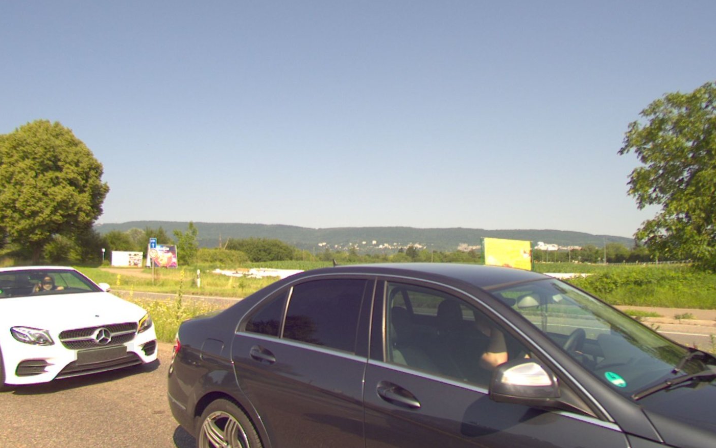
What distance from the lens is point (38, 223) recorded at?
4781cm

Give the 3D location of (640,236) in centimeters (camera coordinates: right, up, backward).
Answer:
(1237, -57, -2362)

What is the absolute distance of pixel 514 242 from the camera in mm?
26111

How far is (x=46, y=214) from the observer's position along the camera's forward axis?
157 feet

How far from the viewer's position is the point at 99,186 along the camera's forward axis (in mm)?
55362

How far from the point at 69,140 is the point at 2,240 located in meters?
12.9

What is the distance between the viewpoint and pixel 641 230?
24.4 metres

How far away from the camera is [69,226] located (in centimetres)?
5290

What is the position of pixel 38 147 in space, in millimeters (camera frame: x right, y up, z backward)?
(-33468, 7720, -51047)

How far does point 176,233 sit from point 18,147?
21.6m

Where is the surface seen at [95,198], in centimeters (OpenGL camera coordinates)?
(-3034, 280, -5669)

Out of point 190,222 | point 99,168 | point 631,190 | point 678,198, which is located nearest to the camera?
point 678,198

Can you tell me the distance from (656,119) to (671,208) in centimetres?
589

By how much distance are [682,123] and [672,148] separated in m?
1.39

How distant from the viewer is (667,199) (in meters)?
26.4

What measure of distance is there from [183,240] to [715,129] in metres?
61.4

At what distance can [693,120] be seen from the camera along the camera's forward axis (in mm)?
24863

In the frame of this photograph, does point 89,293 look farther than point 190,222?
No

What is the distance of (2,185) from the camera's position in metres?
49.1

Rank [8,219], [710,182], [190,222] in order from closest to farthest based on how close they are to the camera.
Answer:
[710,182], [8,219], [190,222]

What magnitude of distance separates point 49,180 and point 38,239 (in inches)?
247

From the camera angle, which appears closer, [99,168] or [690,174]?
[690,174]

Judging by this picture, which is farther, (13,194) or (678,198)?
(13,194)
